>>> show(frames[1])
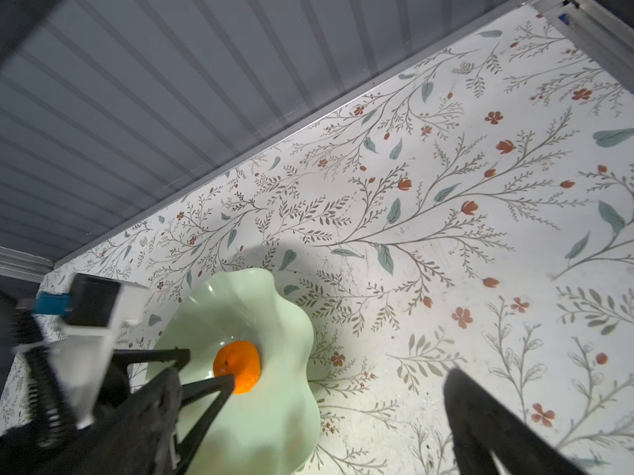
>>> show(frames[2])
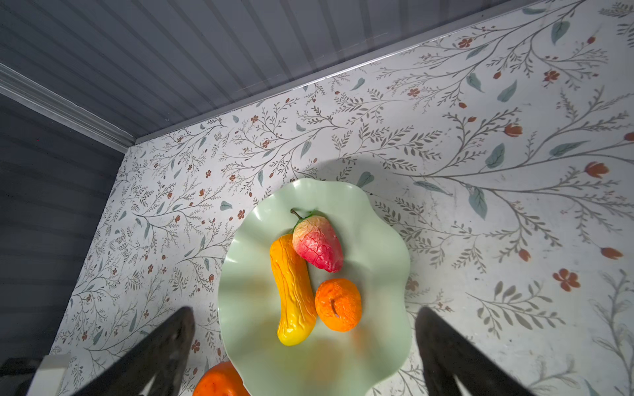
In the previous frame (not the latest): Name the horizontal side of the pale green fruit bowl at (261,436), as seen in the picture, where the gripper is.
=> right
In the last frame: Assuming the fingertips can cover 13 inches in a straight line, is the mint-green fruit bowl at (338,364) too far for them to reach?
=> no
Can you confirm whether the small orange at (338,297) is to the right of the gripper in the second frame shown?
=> yes
